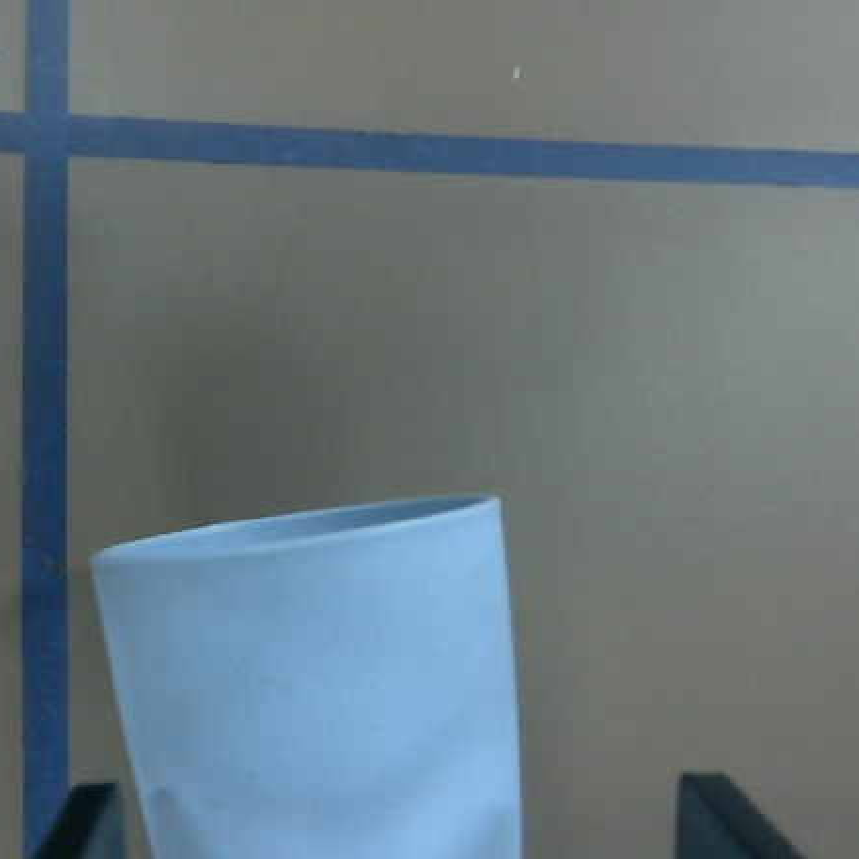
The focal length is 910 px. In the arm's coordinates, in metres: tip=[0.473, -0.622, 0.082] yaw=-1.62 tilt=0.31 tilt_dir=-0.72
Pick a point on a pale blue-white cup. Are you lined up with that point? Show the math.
Pale blue-white cup: at (312, 664)
Going straight down, the gripper lands at: (354, 766)
Offset right in the image ≈ -0.009 m
Offset up in the image ≈ 0.023 m
Image right, in the arm's axes = (cos(yaw), sin(yaw)) = (cos(-1.62), sin(-1.62)) = (-0.049, -0.999)
Image up, in the arm's axes = (-sin(yaw), cos(yaw)) = (0.999, -0.049)
Move = offset right × image right + offset up × image up = -0.009 × (-0.049, -0.999) + 0.023 × (0.999, -0.049) = (0.023, 0.008) m
Target = tip + move = (0.473, -0.622) + (0.023, 0.008) = (0.496, -0.614) m
Distance to move = √(0.023² + 0.008²) = 0.024 m
Lined up (within 0.02 m)? 0.024 ≥ 0.02, so no
